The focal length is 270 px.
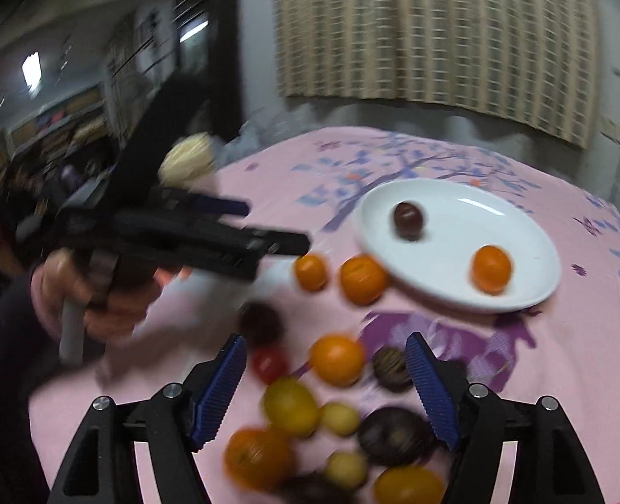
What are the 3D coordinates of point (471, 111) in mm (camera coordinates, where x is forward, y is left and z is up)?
(824, -628, 576)

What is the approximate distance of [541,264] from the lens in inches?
9.14

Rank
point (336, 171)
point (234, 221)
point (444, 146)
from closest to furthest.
point (234, 221) → point (336, 171) → point (444, 146)

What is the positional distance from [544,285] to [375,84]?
926 mm

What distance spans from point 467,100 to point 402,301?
989mm

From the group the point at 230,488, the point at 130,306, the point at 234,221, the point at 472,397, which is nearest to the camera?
the point at 472,397

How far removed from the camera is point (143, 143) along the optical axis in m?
0.11

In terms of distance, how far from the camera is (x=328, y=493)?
94mm

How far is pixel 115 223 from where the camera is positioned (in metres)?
0.11

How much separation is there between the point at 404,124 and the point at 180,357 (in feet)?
3.88

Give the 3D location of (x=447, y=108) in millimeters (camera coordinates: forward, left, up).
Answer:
(881, -545, 599)

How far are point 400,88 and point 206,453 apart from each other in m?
1.15

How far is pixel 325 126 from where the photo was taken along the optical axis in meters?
1.29

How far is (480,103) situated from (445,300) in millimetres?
936

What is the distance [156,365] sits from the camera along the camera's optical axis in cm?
19.7

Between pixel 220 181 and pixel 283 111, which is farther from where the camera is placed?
pixel 283 111

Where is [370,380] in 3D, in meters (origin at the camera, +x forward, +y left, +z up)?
(0.179, -0.043, -0.095)

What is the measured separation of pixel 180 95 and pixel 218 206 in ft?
0.43

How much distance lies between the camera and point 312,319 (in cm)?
23.2

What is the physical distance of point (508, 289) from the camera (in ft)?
0.72

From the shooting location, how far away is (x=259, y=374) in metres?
0.17

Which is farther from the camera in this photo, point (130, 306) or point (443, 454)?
point (130, 306)

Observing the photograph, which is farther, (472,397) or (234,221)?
(234,221)
